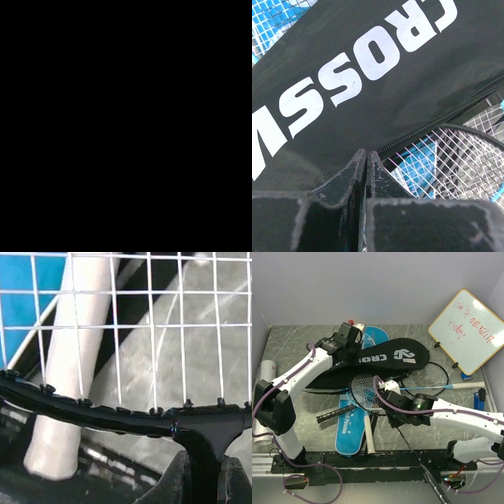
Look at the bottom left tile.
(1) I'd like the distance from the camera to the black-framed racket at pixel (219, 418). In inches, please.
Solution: 4.6 in
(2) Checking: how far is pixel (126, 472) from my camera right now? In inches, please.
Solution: 11.2 in
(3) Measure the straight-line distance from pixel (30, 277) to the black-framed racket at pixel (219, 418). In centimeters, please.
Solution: 17.0 cm
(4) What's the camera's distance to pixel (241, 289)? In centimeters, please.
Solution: 23.1 cm
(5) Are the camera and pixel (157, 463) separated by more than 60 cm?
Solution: No
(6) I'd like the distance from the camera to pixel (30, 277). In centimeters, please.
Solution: 25.4 cm
